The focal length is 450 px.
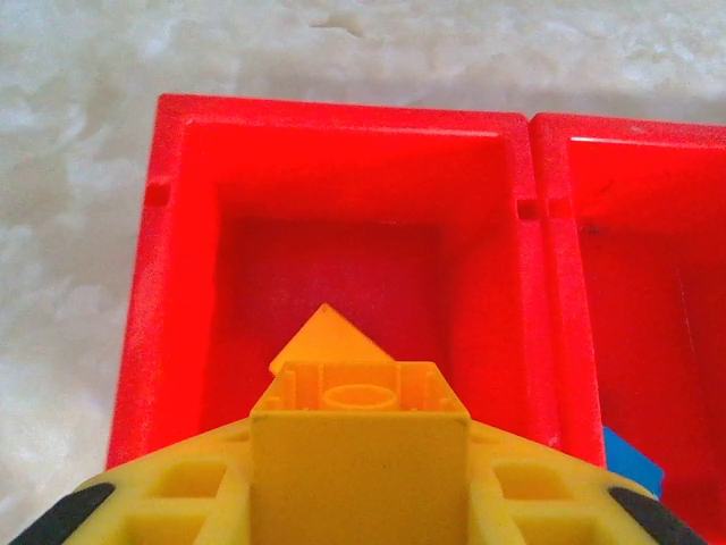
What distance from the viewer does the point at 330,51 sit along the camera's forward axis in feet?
0.788

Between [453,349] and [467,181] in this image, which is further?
[453,349]

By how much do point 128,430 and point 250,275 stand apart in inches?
3.86

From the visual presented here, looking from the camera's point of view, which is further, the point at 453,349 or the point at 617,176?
the point at 453,349

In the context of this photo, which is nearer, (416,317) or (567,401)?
(567,401)

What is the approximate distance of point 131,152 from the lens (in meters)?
0.217

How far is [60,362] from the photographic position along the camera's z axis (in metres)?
0.190

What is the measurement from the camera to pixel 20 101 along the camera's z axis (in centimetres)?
21.9

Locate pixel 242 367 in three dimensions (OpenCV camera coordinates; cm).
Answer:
(-4.9, 3.9, 19.2)

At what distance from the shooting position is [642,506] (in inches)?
2.29

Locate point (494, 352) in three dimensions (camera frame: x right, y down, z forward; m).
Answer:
(0.046, 0.026, 0.149)

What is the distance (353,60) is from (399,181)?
0.106 m

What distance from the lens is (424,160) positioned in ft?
0.516

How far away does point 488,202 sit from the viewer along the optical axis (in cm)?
15.6

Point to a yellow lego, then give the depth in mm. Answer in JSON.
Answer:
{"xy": [359, 449], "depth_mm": 57}

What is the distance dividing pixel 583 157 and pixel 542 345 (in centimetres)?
7.2

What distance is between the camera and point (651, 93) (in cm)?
25.0

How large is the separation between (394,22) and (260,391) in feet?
0.687
